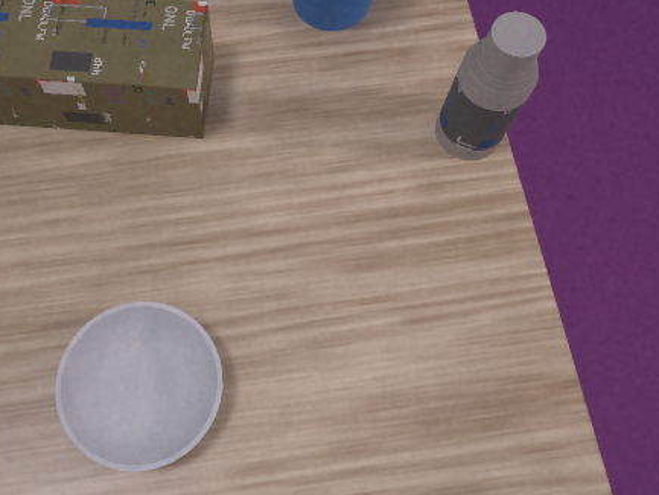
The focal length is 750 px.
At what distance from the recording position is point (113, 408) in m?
0.44

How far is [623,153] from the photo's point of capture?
1.24m

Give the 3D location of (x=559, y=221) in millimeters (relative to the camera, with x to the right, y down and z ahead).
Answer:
(350, -41, 1188)

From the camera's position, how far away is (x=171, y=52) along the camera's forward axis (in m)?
0.45

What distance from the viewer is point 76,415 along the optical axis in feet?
1.38

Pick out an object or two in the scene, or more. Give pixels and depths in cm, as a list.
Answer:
- bowl [139,386]: 44.2 cm
- bottle [490,87]: 43.7 cm

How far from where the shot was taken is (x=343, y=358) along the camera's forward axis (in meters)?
0.46

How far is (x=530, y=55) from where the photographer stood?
414mm

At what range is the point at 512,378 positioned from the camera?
468 millimetres

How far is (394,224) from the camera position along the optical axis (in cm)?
49.5
